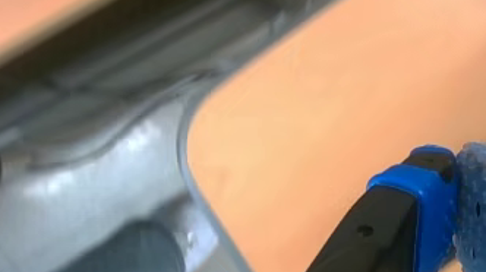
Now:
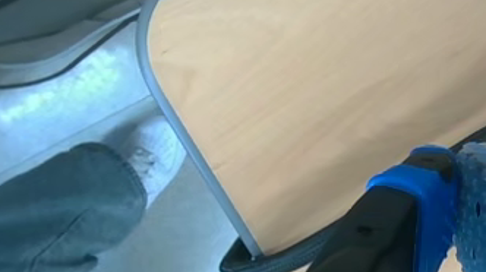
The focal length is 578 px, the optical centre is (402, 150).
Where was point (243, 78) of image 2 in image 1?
[272, 174]
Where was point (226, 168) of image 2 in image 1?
[257, 256]
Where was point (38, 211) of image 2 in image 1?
out of view
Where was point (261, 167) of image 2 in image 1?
[289, 253]
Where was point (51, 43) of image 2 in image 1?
[90, 125]
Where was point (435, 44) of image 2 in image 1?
[444, 136]
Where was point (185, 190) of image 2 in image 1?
[214, 261]
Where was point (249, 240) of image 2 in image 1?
out of view
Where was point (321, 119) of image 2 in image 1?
[343, 207]
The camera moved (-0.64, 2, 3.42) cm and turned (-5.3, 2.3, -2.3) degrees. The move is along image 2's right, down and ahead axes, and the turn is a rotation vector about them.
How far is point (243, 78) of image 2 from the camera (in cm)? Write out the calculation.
Match in image 1: (272, 174)
Lens distortion: small
With the camera's turn undone = (272, 174) rotated by (5.3, -2.3, 2.3) degrees = (247, 115)
Parallax in y = 115 − 78 = 37 px
Pixels from centre = 115 − 150 = -35 px
Depth = (focal length × move down − pixels from centre × move ahead) / parallax = (578 × 2 − (-35) × 3.42) / 37 = (1156 − (-119.7)) / 37 = 1275.7 / 37 = 34.5 cm
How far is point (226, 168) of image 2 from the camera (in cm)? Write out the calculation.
Match in image 1: (257, 256)
Lens distortion: small
With the camera's turn undone = (257, 256) rotated by (5.3, -2.3, 2.3) degrees = (231, 196)
Parallax in y = 196 − 168 = 28 px
Pixels from centre = 196 − 150 = 46 px
Depth = (focal length × move down − pixels from centre × move ahead) / parallax = (578 × 2 − 46 × 3.42) / 28 = (1156 − 157.32) / 28 = 998.68 / 28 = 35.7 cm
